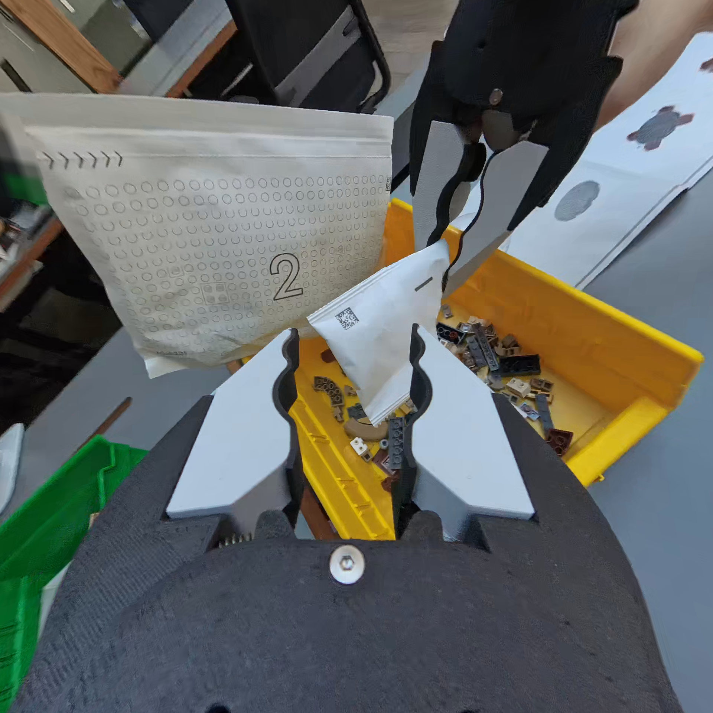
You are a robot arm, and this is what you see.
The distance of the yellow bin near 578,320 from pixel 326,115 is about 22.4 cm.
Between the yellow bin near 578,320 and the green bin near 50,520, the one lying at greater depth is the green bin.
The distance between the lens and the printed instruction sheet near 617,185 is 28.9 cm.
The distance between the lens and the small bag near 378,336 is 18.7 cm.
